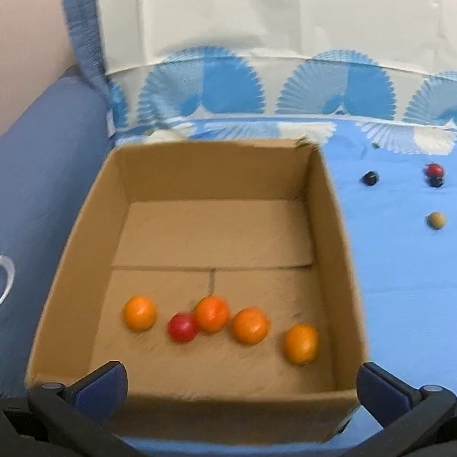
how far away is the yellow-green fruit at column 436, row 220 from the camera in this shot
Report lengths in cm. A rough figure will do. 51 centimeters
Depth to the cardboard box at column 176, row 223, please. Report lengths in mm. 493 millimeters
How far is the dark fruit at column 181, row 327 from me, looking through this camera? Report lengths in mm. 367 millimeters
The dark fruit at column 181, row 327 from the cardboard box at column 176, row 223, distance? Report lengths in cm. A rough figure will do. 19 centimeters
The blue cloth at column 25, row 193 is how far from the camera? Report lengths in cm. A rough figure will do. 38 centimeters
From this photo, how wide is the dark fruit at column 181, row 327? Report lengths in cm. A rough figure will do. 3 centimeters
